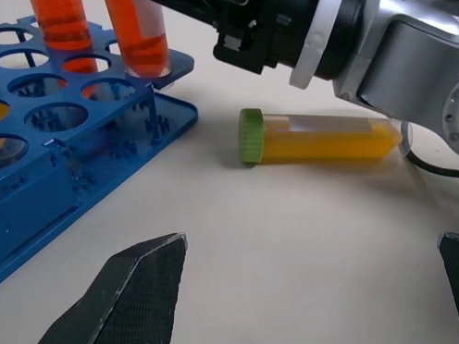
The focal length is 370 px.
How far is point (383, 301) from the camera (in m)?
0.18
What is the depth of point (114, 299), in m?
0.06
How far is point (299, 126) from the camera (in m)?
0.23
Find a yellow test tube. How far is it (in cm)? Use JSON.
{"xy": [316, 140], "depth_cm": 23.2}
